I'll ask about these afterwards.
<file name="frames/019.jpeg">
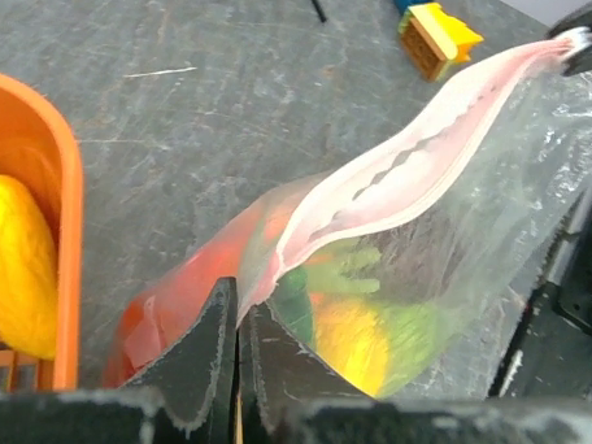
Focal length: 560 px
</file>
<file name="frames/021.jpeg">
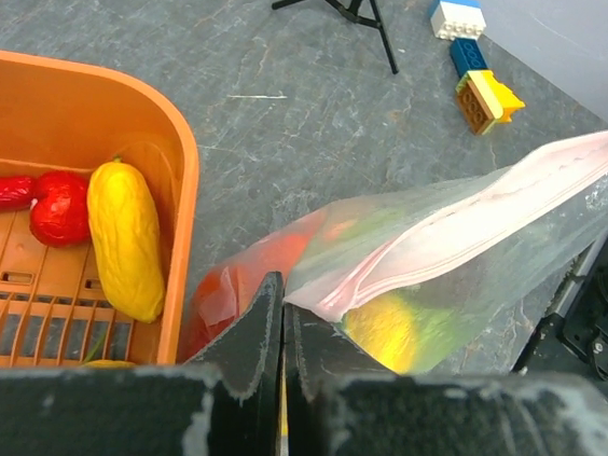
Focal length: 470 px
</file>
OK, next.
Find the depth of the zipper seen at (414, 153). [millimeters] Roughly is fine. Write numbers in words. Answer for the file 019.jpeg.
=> one hundred sixty-six millimetres
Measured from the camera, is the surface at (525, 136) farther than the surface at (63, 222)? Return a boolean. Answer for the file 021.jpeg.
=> true
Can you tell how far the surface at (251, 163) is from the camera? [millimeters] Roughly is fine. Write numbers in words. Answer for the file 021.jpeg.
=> four hundred ninety-one millimetres
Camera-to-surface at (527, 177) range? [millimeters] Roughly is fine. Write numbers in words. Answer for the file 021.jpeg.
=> one hundred seventy-one millimetres
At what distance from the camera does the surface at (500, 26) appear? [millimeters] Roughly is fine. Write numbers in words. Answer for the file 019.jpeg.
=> six hundred seventy-nine millimetres
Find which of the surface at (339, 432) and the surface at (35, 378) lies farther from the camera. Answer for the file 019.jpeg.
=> the surface at (35, 378)
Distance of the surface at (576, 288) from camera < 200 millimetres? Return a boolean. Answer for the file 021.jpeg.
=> false
